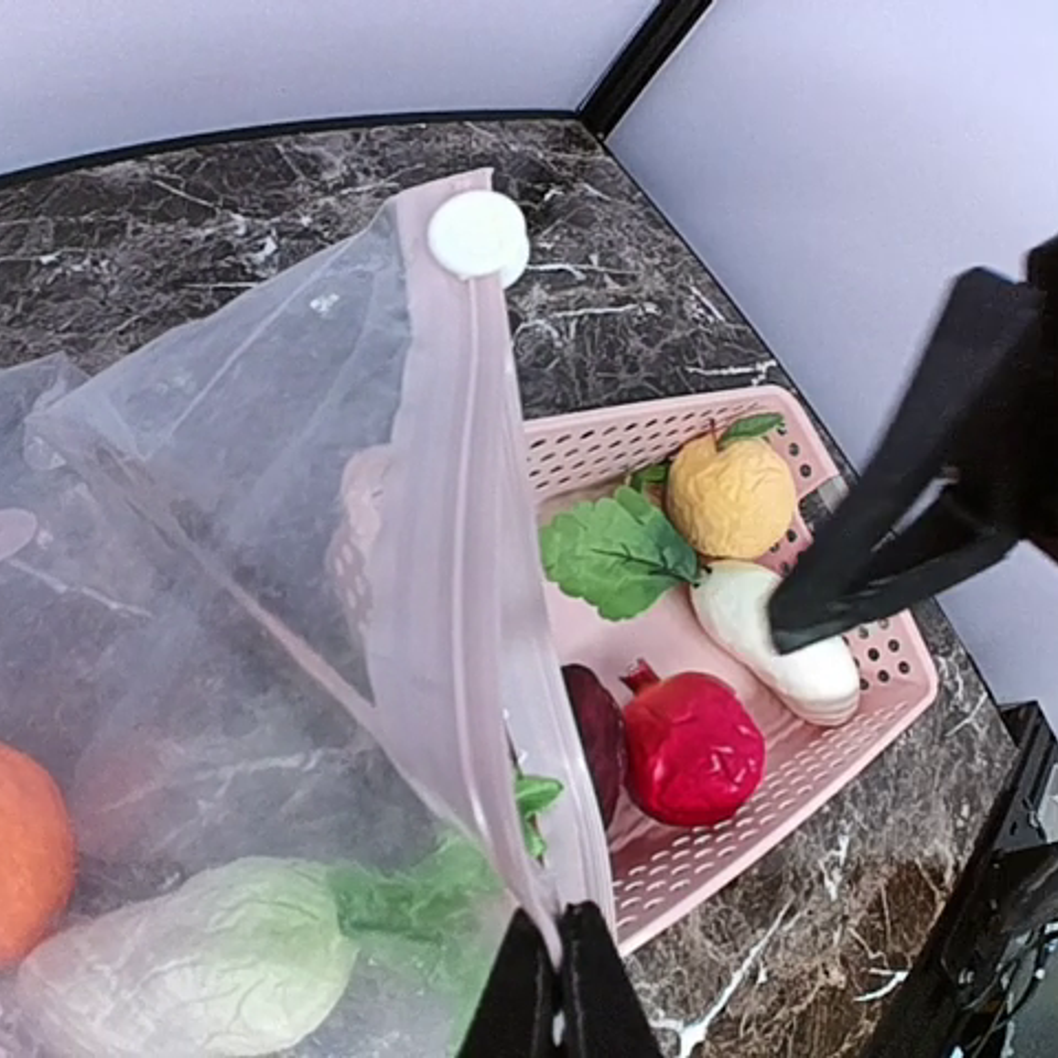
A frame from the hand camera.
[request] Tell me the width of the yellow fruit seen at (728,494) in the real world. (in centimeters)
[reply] 7 centimeters
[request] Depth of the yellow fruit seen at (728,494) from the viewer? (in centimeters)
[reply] 40 centimeters
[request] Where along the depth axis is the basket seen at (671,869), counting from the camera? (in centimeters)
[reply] 31 centimeters
